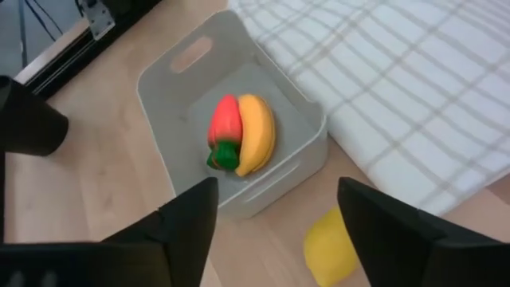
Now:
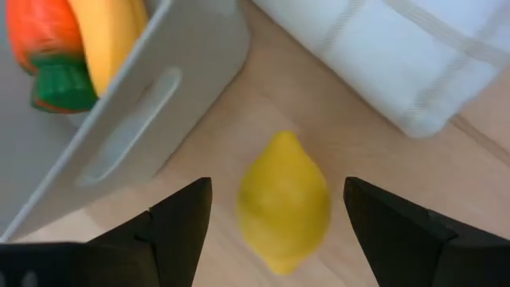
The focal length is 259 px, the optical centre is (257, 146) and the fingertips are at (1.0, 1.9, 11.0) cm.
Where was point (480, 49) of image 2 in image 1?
[449, 187]
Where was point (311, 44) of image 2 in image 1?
[361, 165]
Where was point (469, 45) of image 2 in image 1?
[443, 183]
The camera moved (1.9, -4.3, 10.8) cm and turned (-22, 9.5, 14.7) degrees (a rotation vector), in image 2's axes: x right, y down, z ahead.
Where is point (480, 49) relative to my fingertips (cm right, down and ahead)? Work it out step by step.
Same point in image 1: (449, 187)
Lens distortion: small
Without the rotation = (449, 187) rotated by (22, -9.5, -14.7) degrees = (388, 45)
Disparity in x = 388 - 480 = -92 px
Pixels from centre = 388 - 257 = 131 px
Depth = (focal length × move right - pixels from centre × move ahead) / disparity = (259 × 1.9 - 131 × 10.8) / (-92) = (492.1 - 1414.8) / (-92) = -922.7 / (-92) = 10.0 cm
Right of the camera = (x - centre x) × depth / focal length = (480 - 257) × 10.0 / 259 = 8.6 cm
Down from the camera = (y - centre y) × depth / focal length = (49 - 146) × 10.0 / 259 = -3.7 cm
From the fingertips = (right, down, depth) - fingertips = (8.6, -3.7, 10.0) - (1.0, 1.9, 11.0) = (7.6, -5.6, -1.0) cm
Would the fingertips close on that exact spot? no
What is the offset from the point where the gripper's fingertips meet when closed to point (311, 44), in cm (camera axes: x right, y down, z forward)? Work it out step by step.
Same point in image 1: (361, 165)
Lens distortion: small
Without the rotation = (361, 165) rotated by (22, -9.5, -14.7) degrees = (307, 43)
Disparity in x = 307 - 311 = -4 px, too small to triangulate
Estimated depth ≈ 12.0 cm
Right of the camera = (x - centre x) × depth / focal length = (311 - 257) × 12.0 / 259 = 2.5 cm
Down from the camera = (y - centre y) × depth / focal length = (44 - 146) × 12.0 / 259 = -4.7 cm
From the fingertips = (right, down, depth) - fingertips = (2.5, -4.7, 12.0) - (1.0, 1.9, 11.0) = (1.5, -6.6, 1.0) cm
Would the fingertips close on that exact spot? no
